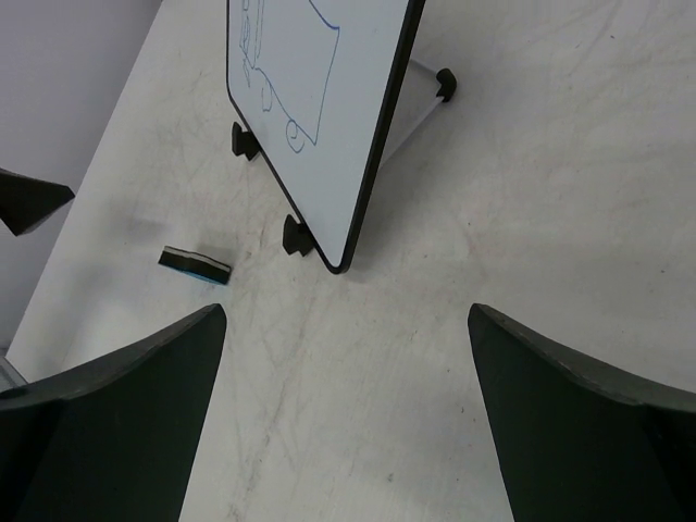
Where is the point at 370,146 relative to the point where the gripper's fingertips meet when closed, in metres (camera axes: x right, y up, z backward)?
(0.013, 0.081, -0.075)

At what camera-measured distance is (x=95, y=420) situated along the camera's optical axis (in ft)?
0.25

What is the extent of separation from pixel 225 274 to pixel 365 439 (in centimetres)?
20.3

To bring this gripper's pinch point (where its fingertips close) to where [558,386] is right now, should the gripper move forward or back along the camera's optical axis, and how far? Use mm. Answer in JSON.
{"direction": "back", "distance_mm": 61}

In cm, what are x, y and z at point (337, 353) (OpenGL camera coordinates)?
(-0.8, -6.1, -30.0)

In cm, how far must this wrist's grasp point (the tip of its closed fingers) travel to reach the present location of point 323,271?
18.4

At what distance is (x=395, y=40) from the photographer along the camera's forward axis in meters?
0.19

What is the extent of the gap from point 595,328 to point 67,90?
85.7 centimetres

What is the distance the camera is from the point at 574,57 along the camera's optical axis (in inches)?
10.43

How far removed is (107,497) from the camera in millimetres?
80

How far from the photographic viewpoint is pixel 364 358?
28.6 centimetres

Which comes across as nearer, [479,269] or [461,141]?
[479,269]

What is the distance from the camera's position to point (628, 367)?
20.0 centimetres

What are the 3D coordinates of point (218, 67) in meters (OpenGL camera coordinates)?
(-0.172, 0.260, -0.551)

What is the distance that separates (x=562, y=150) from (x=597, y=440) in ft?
0.72

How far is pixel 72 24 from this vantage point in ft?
2.33

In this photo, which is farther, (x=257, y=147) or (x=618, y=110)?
(x=257, y=147)

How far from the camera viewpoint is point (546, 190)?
0.25 m

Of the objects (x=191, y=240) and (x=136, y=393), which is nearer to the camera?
(x=136, y=393)

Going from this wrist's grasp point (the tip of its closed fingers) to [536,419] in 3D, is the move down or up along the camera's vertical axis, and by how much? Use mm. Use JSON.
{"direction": "down", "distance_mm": 18}

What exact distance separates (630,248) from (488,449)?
128 mm

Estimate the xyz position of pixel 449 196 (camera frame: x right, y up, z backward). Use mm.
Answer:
(68, 48, -286)

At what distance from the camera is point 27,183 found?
0.40 m

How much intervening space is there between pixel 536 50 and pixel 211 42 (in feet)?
1.56

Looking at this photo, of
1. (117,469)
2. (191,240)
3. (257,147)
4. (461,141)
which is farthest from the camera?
(191,240)

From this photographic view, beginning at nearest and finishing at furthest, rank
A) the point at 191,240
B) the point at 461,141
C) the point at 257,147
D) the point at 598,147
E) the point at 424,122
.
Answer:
the point at 598,147 → the point at 461,141 → the point at 424,122 → the point at 257,147 → the point at 191,240

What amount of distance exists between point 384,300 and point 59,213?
69.4 cm
